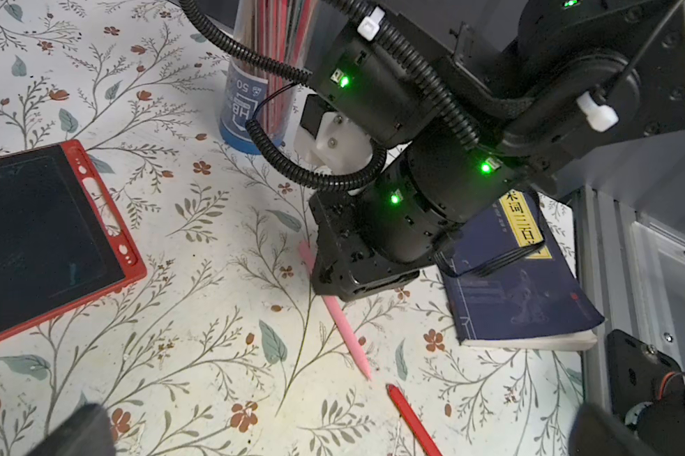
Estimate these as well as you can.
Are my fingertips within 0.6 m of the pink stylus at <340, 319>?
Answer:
yes
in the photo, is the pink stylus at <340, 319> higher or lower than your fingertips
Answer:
The pink stylus at <340, 319> is higher in the photo.
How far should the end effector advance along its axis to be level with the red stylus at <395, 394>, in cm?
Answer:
Something like 17.0 cm.
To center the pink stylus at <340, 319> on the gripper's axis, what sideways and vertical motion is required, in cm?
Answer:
You'd move 0.2 cm right and 18.5 cm down.
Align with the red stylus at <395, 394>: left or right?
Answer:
Looks like right.
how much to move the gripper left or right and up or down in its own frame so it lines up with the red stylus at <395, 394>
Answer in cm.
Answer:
Go 4.3 cm right and 20.9 cm down.
